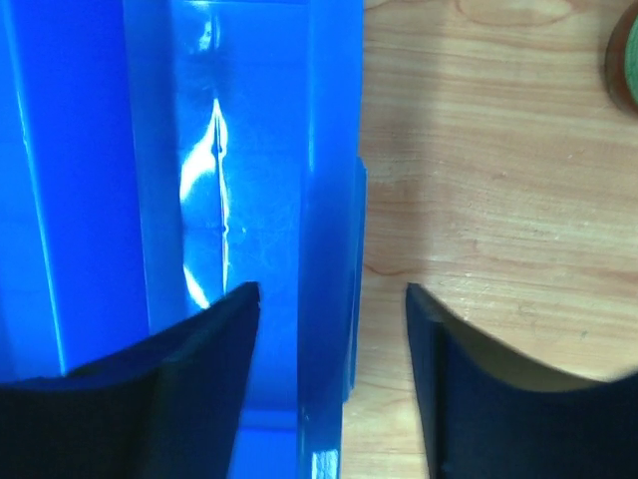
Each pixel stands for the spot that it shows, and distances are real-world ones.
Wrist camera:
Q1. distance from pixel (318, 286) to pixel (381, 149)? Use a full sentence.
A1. The distance from pixel (318, 286) to pixel (381, 149) is 7.5 cm.

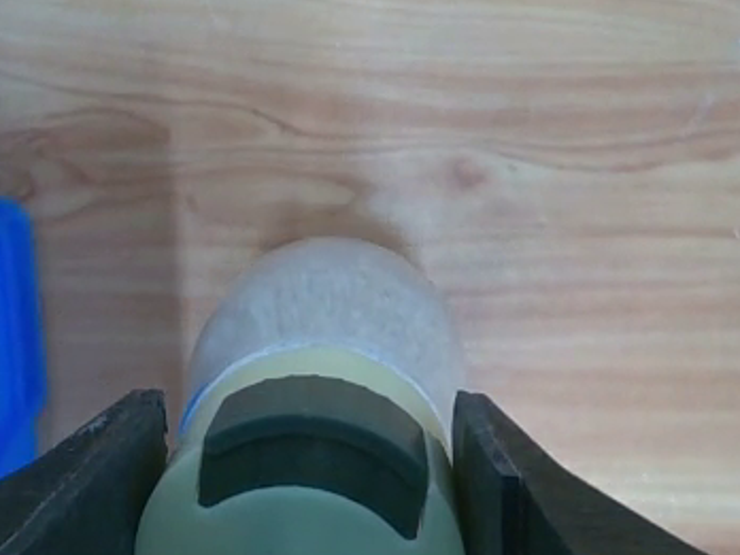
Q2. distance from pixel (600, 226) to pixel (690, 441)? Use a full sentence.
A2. The distance from pixel (600, 226) to pixel (690, 441) is 7.3 cm.

